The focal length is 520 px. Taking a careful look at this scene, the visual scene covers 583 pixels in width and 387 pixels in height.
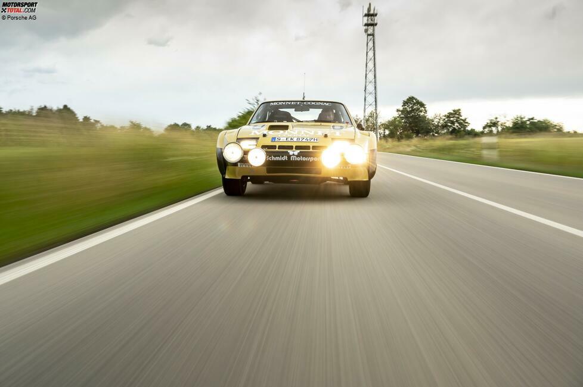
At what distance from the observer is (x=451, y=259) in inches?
166

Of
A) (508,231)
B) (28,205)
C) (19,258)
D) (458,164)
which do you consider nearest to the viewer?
(19,258)

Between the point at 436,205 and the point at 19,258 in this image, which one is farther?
the point at 436,205

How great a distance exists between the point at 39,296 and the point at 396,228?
3.59 meters

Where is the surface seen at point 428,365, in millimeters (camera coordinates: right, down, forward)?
(575, 723, 2203)

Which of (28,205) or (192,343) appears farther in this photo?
(28,205)

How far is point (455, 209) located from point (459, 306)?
4341mm

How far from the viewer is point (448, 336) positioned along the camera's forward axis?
253 cm

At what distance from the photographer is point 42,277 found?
3662mm

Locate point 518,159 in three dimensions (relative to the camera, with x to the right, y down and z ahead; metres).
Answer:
(9.59, -1.44, 22.08)

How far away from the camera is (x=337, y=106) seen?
9.44 m

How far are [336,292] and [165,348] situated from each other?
1239 millimetres

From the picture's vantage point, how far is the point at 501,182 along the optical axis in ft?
37.3

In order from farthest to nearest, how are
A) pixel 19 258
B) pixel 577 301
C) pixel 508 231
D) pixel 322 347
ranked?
pixel 508 231 → pixel 19 258 → pixel 577 301 → pixel 322 347

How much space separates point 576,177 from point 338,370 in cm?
1318

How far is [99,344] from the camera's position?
2426 millimetres

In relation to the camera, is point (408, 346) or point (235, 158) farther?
point (235, 158)

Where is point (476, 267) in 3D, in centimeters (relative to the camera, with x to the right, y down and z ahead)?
(140, 56, 395)

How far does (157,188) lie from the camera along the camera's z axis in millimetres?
9828

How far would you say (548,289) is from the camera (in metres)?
3.38

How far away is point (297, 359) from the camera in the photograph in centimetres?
225

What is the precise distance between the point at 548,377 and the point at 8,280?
3.33m

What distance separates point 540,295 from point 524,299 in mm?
155
